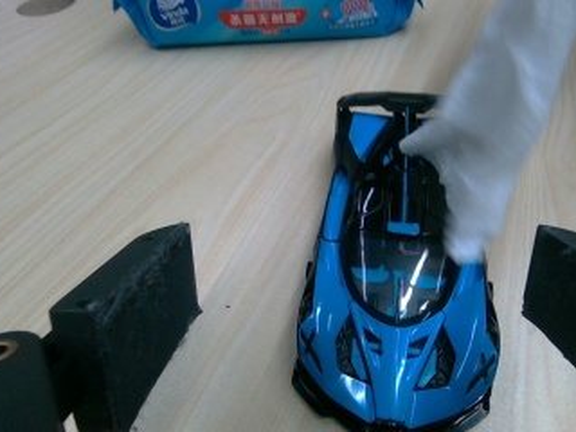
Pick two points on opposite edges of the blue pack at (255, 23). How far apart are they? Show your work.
Real span ≈ 19.8 cm
Edges: (134, 23), (404, 23)
Apparent span = 404 - 134 = 270 px
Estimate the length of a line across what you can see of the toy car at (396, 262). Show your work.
Real span ≈ 6.2 cm
Edges: (314, 255), (484, 271)
Apparent span = sqrt((484 - 314)^2 + (271 - 255)^2) = 171 px
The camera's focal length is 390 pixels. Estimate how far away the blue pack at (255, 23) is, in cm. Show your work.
Depth = focal length * real span / apparent span = 390 * 19.8 / 270 = 28.6 cm
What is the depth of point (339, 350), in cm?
12.6
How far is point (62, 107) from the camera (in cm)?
25.4
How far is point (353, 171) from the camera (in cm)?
17.0
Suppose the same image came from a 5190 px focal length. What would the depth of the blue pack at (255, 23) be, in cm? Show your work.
Depth = focal length * real span / apparent span = 5190 * 19.8 / 270 = 380.6 cm
